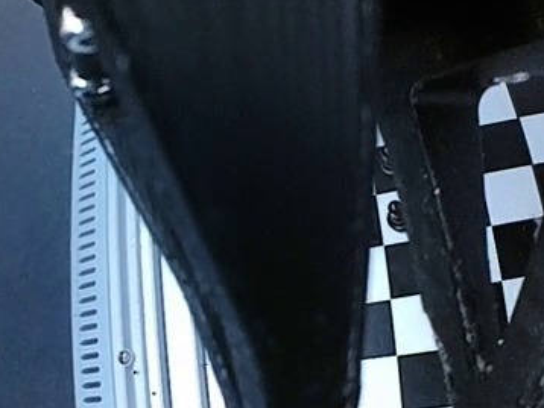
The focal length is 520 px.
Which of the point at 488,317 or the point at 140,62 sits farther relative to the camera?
the point at 488,317

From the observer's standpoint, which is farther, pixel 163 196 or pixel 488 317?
pixel 488 317

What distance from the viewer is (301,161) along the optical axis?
0.03 metres

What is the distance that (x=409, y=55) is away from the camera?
79 millimetres

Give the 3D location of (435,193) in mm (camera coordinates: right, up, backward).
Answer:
(26, 2, -78)

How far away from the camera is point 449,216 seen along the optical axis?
0.08 metres

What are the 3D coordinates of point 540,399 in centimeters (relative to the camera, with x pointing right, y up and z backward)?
(3.6, -2.5, -5.9)

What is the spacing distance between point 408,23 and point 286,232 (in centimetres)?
5.6

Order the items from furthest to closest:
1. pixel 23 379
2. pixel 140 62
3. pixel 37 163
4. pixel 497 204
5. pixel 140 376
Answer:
pixel 37 163
pixel 23 379
pixel 140 376
pixel 497 204
pixel 140 62

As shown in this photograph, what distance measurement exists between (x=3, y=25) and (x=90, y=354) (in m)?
0.47

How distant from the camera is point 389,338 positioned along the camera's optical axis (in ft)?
0.88

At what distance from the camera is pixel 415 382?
256 mm

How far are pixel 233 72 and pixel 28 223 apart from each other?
1.485 ft

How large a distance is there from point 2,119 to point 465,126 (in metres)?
0.54

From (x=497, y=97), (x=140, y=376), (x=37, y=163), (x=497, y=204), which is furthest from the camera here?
(x=37, y=163)

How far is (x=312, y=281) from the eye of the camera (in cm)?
3.8

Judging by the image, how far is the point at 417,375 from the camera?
0.26m

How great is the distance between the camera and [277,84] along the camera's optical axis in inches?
1.24

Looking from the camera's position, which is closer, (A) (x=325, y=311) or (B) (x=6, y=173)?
(A) (x=325, y=311)

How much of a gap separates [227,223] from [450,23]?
0.05m

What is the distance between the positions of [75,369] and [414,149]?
13.76 inches

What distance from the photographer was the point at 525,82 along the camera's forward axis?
28.9 centimetres

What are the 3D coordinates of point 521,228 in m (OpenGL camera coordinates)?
(0.138, -0.011, -0.262)
